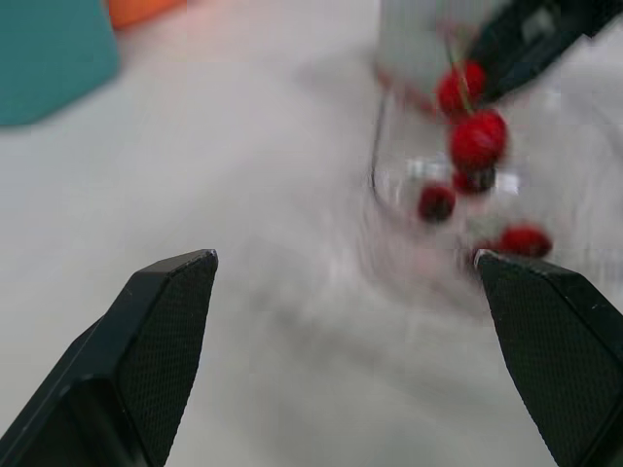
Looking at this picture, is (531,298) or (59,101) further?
(59,101)

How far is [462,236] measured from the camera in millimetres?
291

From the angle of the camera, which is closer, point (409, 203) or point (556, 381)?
point (556, 381)

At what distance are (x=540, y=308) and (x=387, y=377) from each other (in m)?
0.154

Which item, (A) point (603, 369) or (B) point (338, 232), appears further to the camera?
(B) point (338, 232)

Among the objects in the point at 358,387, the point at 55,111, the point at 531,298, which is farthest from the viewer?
the point at 55,111

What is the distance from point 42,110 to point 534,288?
40.2 centimetres

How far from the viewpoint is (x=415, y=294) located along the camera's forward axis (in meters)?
0.257

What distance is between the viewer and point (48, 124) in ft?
1.174

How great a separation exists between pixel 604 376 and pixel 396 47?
0.370m

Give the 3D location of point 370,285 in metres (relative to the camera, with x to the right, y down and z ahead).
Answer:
(0.038, 0.034, 0.259)

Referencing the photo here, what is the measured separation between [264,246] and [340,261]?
55 millimetres

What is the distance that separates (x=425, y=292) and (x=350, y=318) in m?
0.056

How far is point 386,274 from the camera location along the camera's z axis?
0.265 meters

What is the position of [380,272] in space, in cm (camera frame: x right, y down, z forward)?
(4.6, 2.6, 26.6)

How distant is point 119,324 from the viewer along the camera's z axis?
0.062 meters

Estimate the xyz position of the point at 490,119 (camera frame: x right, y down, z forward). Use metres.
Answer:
(0.095, -0.062, 0.207)

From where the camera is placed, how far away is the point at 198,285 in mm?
87

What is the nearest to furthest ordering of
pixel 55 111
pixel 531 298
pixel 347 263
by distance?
pixel 531 298, pixel 347 263, pixel 55 111

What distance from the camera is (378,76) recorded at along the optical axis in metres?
0.418

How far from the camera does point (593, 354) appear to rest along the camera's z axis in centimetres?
6.2

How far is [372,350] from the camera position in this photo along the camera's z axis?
0.227m

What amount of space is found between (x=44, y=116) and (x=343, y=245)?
0.315 metres
